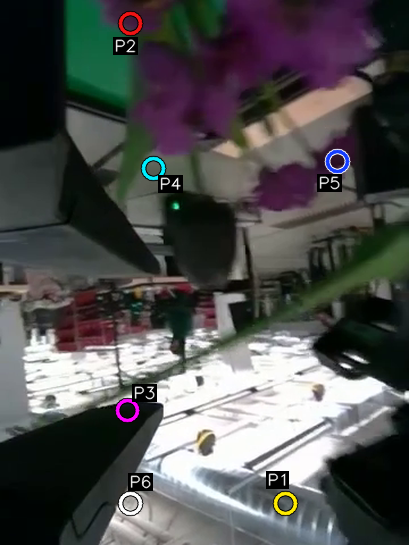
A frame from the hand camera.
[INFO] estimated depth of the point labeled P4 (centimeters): 287.4
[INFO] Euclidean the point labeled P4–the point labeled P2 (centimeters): 287.4
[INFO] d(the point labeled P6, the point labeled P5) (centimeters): 436.3
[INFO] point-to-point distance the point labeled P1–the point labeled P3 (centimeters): 345.2
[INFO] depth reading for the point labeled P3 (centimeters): 9.3
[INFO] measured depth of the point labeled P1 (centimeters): 290.2
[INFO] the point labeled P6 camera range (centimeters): 366.3
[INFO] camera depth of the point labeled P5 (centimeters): 15.7
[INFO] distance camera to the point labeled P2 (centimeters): 11.3
